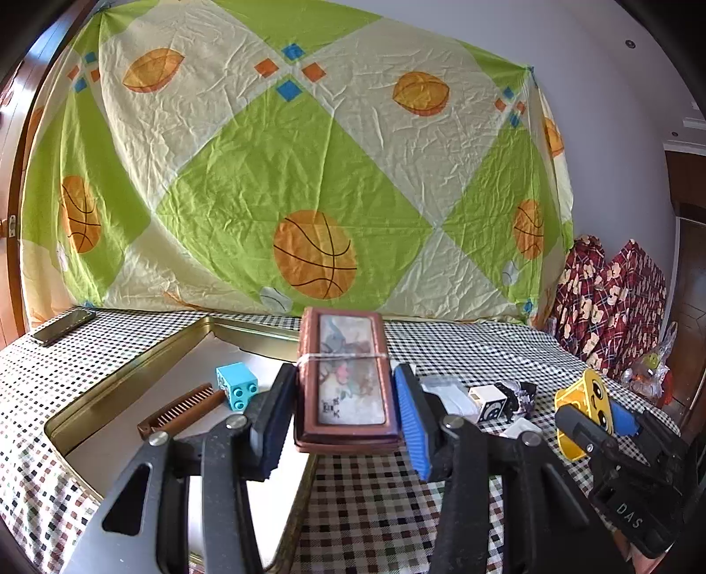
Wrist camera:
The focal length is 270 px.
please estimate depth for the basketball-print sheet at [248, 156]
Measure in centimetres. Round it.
39 centimetres
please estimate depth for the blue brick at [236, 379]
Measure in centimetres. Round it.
24 centimetres
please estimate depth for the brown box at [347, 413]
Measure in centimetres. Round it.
10 centimetres
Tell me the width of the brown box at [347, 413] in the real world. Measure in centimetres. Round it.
4 centimetres
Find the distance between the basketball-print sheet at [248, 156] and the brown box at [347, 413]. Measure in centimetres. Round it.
44 centimetres
